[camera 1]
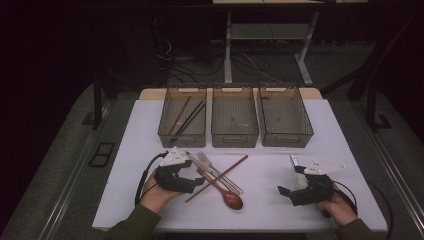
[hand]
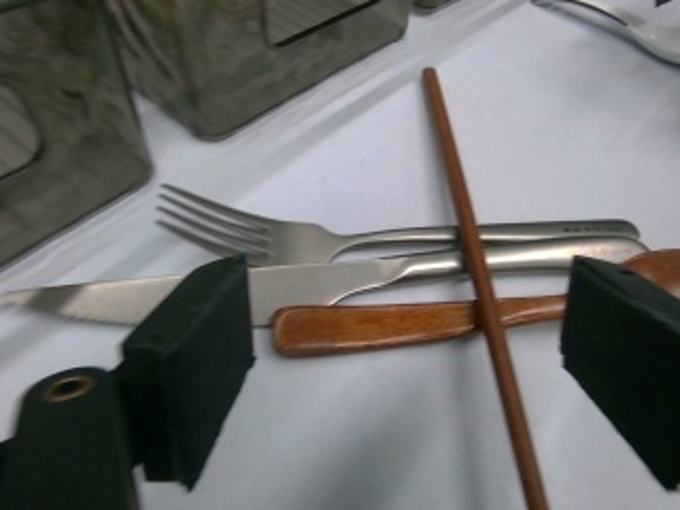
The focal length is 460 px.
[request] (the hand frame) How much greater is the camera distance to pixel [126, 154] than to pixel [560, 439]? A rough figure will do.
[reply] around 30mm
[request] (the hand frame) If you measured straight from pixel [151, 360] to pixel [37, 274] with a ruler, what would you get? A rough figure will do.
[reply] around 122mm
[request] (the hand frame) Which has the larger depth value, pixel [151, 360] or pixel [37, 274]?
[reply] pixel [37, 274]
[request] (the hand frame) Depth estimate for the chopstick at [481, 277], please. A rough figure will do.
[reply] around 155mm
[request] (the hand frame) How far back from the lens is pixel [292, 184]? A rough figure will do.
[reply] around 195mm
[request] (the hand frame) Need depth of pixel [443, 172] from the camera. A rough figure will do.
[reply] around 207mm
